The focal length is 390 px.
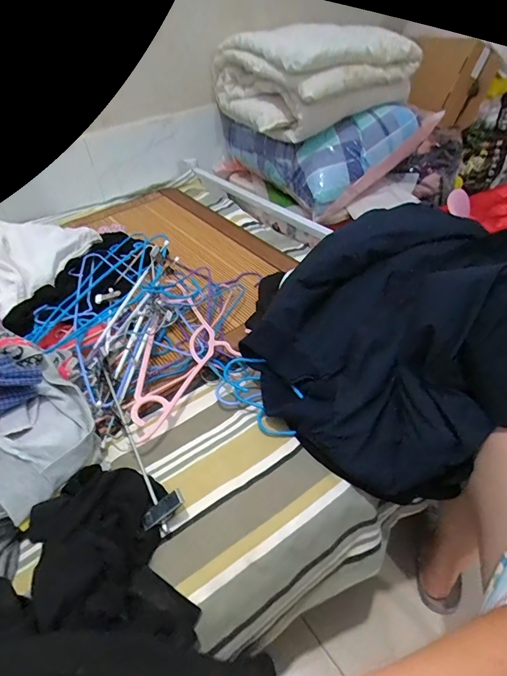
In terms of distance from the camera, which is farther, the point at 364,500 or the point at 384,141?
the point at 384,141

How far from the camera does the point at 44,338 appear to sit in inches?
28.24

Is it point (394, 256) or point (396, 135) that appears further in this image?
point (396, 135)

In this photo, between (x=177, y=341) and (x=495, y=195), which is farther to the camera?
(x=495, y=195)

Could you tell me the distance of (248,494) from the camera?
637mm

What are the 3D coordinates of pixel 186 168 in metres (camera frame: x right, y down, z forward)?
(-0.260, -0.655, 1.513)

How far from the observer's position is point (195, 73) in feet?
4.641

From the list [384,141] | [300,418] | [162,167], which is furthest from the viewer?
[162,167]

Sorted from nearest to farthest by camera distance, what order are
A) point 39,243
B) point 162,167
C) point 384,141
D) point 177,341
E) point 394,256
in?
point 394,256 < point 177,341 < point 39,243 < point 384,141 < point 162,167

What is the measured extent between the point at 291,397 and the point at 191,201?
940 millimetres

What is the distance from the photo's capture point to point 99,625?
39.5 cm

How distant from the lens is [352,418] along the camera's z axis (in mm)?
528

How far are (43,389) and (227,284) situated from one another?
0.474 meters

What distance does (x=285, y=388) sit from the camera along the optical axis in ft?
2.024

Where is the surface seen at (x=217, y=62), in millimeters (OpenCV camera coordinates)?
(-127, -985, 1401)

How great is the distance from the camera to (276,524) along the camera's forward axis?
518 mm

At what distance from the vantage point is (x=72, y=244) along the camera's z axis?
902mm

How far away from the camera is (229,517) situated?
59.3 cm

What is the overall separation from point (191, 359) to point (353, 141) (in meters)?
1.009

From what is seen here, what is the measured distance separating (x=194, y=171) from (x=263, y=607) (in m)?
1.367

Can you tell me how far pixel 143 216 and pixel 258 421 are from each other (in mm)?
914

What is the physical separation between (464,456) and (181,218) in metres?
1.021

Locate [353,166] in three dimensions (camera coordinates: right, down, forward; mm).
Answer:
(330, -565, 1289)
